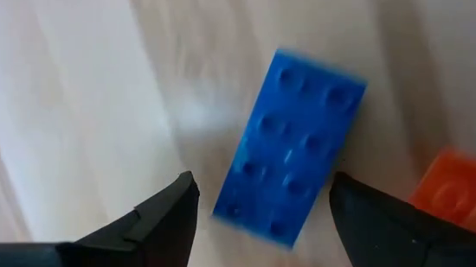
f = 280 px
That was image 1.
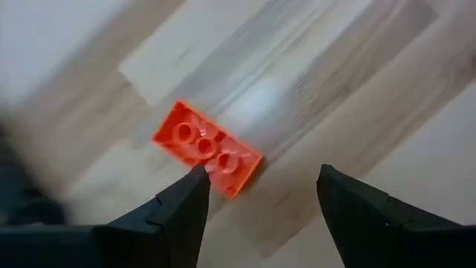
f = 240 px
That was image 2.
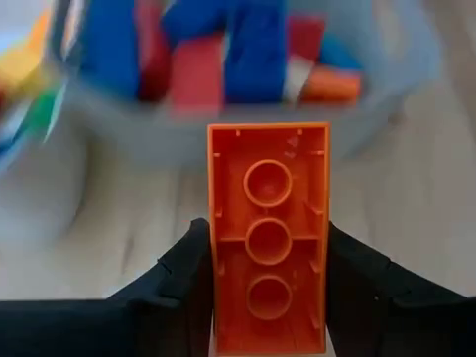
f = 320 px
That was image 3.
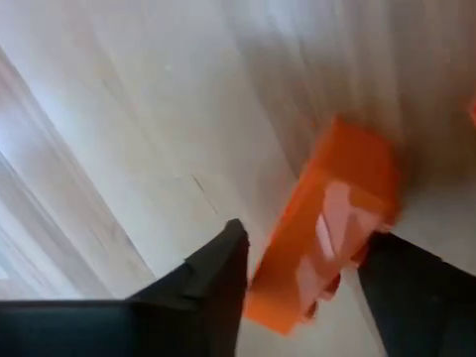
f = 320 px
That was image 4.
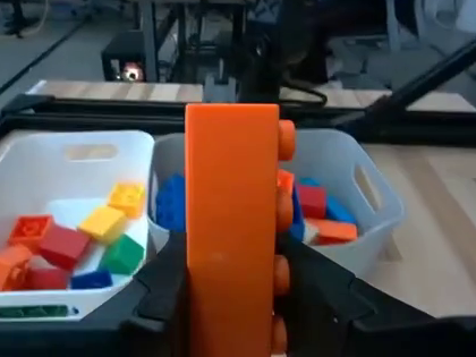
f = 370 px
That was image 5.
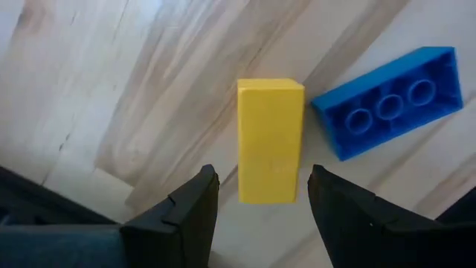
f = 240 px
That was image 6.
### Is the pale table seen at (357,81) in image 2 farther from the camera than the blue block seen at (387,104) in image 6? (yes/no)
Yes

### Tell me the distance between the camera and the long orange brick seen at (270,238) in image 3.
8.9 cm

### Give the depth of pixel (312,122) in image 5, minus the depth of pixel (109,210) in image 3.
32.8 cm

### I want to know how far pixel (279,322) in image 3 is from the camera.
8.8 cm

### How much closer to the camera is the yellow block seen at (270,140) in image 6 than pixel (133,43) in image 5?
202.7 cm

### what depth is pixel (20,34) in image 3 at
24.6 cm

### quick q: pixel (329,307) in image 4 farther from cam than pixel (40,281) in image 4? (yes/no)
No

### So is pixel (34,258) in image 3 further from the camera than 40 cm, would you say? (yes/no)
No

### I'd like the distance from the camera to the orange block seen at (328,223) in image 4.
7.6 cm

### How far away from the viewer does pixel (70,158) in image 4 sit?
14.3 cm

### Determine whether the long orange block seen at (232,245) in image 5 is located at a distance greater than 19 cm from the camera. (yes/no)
No

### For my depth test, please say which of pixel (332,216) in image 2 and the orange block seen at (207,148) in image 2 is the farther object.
The orange block seen at (207,148) in image 2

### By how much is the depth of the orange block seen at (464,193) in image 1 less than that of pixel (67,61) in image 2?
10.4 cm

